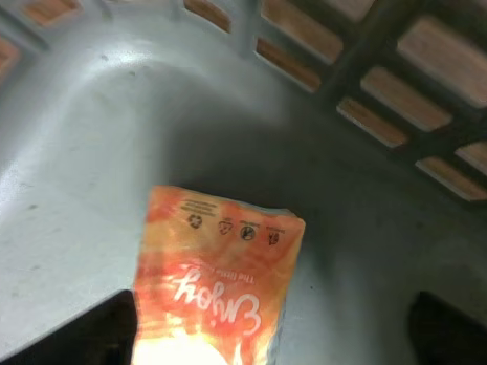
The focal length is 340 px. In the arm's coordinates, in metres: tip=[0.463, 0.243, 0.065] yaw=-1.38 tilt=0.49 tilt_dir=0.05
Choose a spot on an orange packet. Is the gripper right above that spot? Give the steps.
Orange packet: pixel (221, 244)
Going straight down, the gripper lands at: (265, 294)
Offset right in the image: about -0.015 m
Offset up in the image: about 0.017 m
Image right, in the arm's axes = (cos(yaw), sin(yaw)) = (cos(-1.38), sin(-1.38)) = (0.190, -0.982)
Image up, in the arm's axes = (-sin(yaw), cos(yaw)) = (0.982, 0.190)
Move = offset right * image right + offset up * image up = -0.015 * (0.190, -0.982) + 0.017 * (0.982, 0.190) = (0.014, 0.018) m
Target = tip + move = (0.463, 0.243) + (0.014, 0.018) = (0.477, 0.261) m
Distance to move = sqrt(0.014^2 + 0.018^2) = 0.023 m
Lined up (within 0.02 m)? 0.023 >= 0.02, so no
